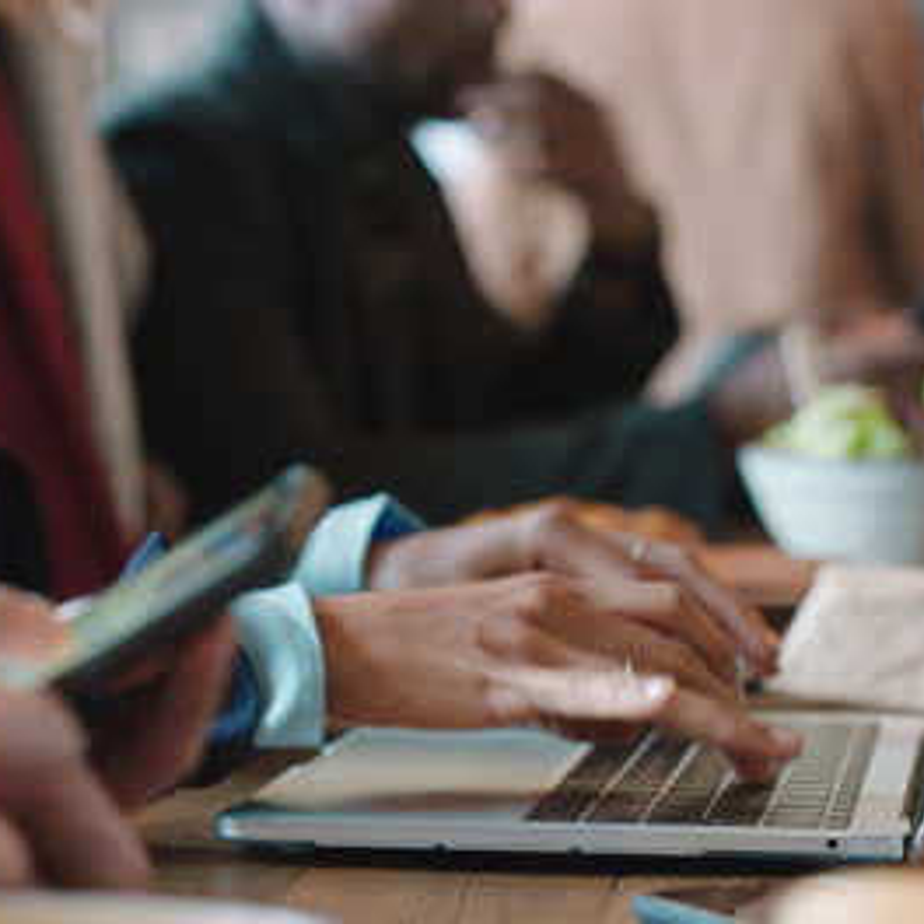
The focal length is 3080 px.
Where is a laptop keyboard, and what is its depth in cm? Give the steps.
Position in the image: (715, 785)
Opposite edges: (537, 803), (862, 775)
Size in the image = sqrt((862 - 537)**2 + (803 - 775)**2) = 326 px
True size ~ 11.7 cm
Depth = focal length * true size / size in the image = 3080 * 11.7 / 326 = 110.5 cm
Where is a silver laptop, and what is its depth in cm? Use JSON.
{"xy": [687, 778], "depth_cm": 112.2}
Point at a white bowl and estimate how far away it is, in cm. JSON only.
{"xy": [894, 509], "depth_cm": 167.1}
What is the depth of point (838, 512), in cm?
168.9
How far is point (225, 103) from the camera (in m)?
2.230
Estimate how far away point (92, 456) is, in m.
2.038
